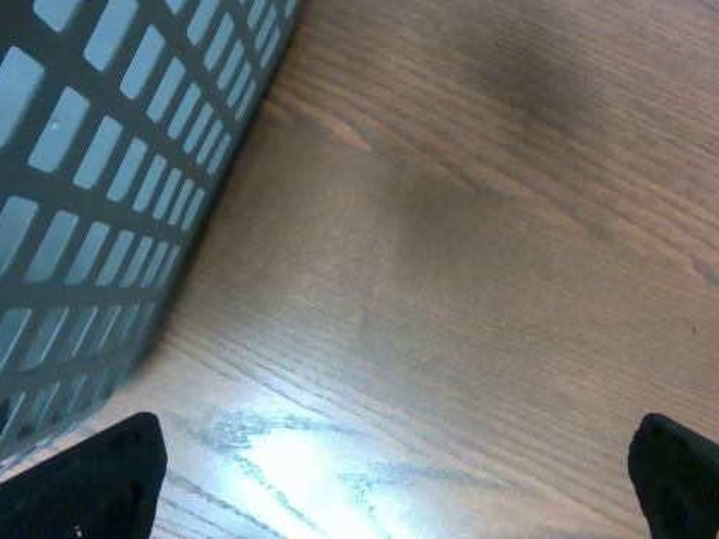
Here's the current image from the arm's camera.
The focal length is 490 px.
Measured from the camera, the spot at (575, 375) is 0.321 metres away.
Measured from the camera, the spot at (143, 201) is 0.224 metres away.
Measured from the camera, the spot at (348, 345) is 0.331 metres away.
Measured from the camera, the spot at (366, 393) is 0.327 metres away.
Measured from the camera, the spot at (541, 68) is 0.342 metres away.
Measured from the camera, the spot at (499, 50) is 0.345 metres away.
